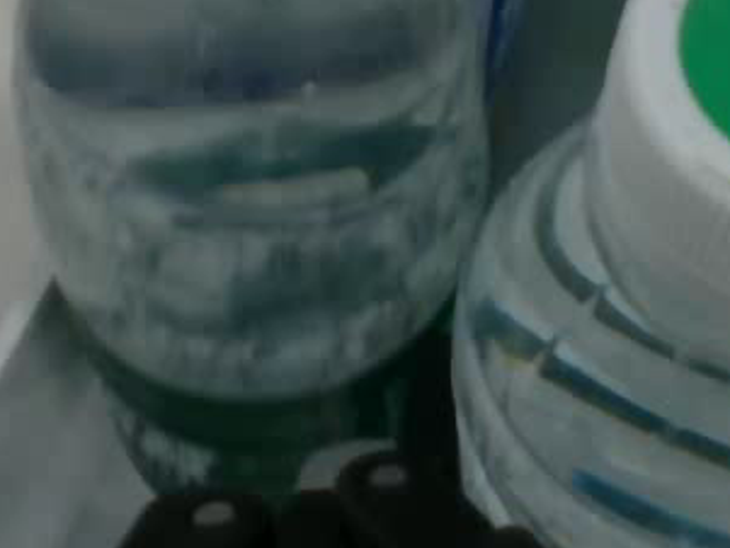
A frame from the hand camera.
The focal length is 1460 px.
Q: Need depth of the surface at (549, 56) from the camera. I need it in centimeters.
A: 28.6 centimeters, roughly.
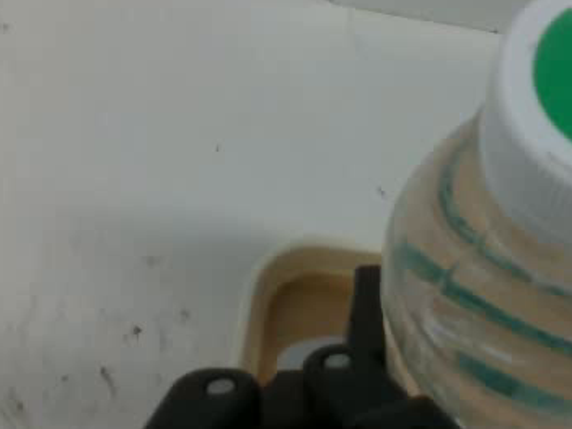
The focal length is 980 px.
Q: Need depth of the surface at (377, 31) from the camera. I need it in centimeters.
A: 35.1 centimeters, roughly.
